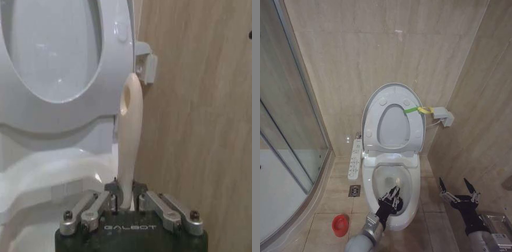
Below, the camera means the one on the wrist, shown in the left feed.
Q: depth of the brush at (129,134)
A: approximately 0.184 meters
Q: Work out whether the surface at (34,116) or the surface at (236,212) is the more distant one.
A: the surface at (236,212)
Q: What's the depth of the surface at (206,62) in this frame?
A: approximately 0.662 meters
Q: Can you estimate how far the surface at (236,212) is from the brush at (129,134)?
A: approximately 0.580 meters
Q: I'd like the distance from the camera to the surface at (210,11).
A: approximately 0.644 meters
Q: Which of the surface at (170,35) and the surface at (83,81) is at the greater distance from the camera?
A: the surface at (170,35)
